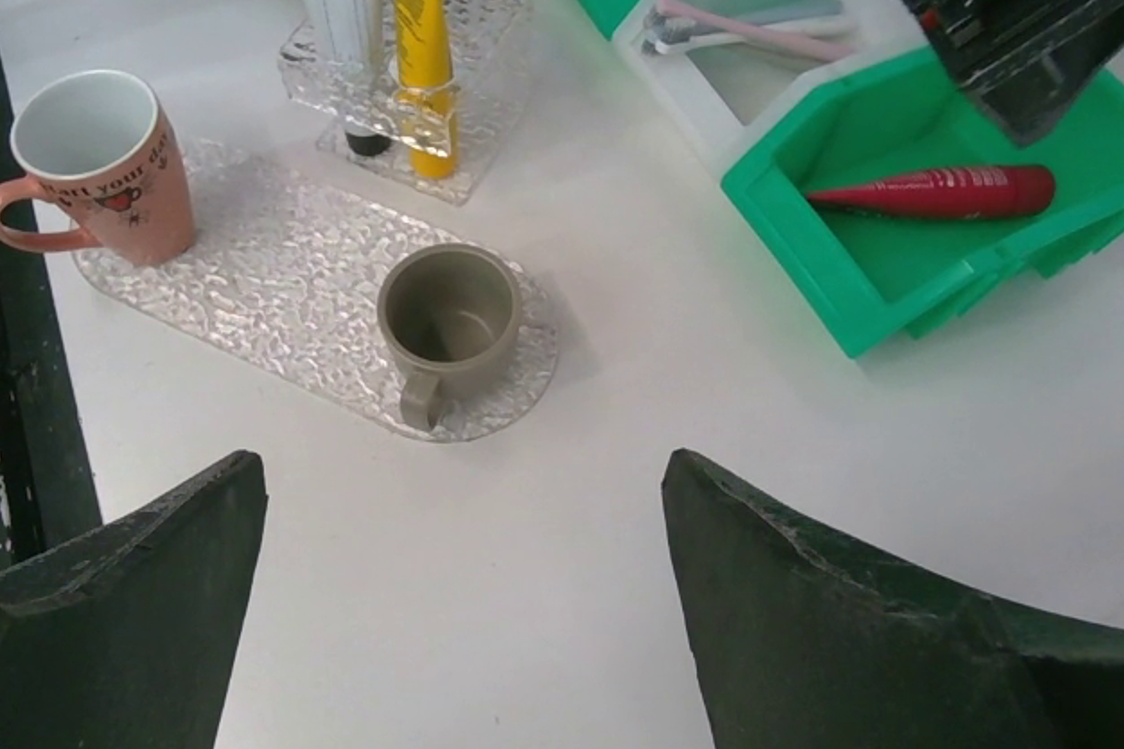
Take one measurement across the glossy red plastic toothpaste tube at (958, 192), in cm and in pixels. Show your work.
True size ≈ 12.4 cm
Edge pixels: (816, 192), (1054, 192)
Apparent size = 1054 − 816 = 238 px
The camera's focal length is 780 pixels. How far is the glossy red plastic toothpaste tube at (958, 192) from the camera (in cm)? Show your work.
Distance = focal length × true size / apparent size = 780 × 12.4 / 238 = 40.6 cm
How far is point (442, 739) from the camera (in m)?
0.33
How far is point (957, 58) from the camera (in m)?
0.27
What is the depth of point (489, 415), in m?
0.39
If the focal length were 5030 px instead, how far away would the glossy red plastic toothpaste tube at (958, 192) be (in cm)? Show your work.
Distance = focal length × true size / apparent size = 5030 × 12.4 / 238 = 262.1 cm
